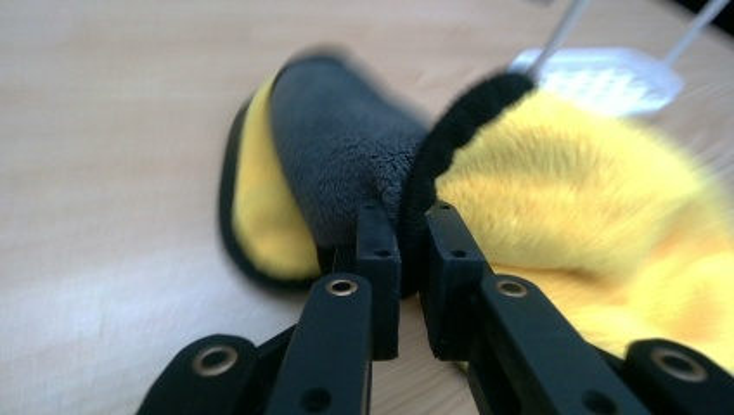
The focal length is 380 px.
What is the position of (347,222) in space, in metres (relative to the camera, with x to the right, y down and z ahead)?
(-0.007, 0.005, 0.126)

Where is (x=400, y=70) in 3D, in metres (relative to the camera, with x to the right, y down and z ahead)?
(0.027, -0.112, 0.303)

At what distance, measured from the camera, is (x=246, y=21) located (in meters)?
0.30

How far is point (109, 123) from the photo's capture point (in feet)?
0.68

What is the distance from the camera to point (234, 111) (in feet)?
0.76

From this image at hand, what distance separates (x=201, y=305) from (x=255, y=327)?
25 mm

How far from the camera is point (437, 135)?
0.10 metres

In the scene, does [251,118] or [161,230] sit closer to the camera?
[161,230]

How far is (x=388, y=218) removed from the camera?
0.10m

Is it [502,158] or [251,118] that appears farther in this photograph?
[251,118]

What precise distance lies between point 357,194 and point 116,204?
0.13 meters

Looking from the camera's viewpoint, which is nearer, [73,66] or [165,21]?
[73,66]

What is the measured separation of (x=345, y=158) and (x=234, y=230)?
0.08m

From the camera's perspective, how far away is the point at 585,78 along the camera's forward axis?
33.6 centimetres

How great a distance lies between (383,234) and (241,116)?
0.564 ft

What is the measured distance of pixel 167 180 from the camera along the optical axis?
0.628ft

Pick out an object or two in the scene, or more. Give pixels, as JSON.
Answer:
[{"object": "cloth", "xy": [561, 173]}]

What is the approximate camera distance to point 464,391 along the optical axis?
15.7 cm
